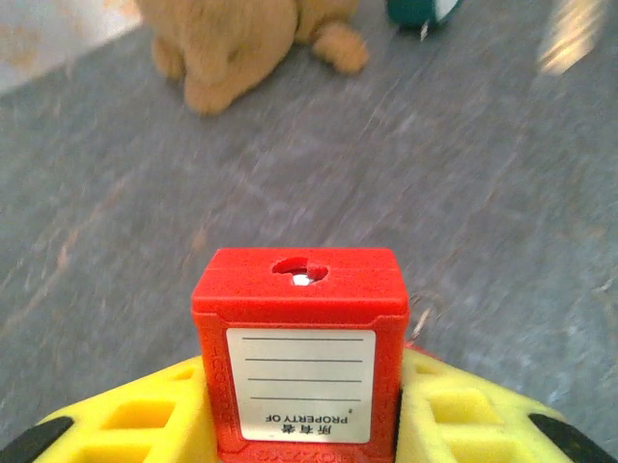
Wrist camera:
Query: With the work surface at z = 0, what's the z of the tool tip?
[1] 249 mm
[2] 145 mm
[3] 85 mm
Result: 2
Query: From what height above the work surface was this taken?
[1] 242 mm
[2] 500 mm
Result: 1
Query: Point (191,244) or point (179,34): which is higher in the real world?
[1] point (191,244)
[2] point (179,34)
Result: 2
